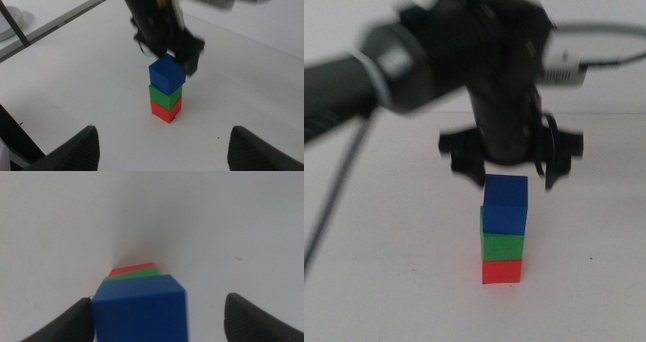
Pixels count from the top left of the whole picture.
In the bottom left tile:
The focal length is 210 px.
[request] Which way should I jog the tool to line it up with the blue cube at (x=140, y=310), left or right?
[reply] left
